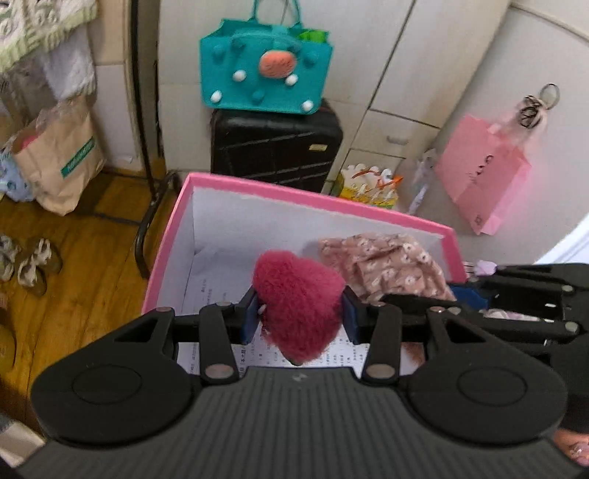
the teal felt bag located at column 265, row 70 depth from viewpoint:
52.4 centimetres
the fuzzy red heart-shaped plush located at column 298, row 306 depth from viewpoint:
12.7 centimetres
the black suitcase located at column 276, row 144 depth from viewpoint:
68.7 centimetres
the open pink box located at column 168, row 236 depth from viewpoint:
13.6 centimetres
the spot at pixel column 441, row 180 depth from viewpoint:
84.8 centimetres
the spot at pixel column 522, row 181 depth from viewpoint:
54.7 centimetres
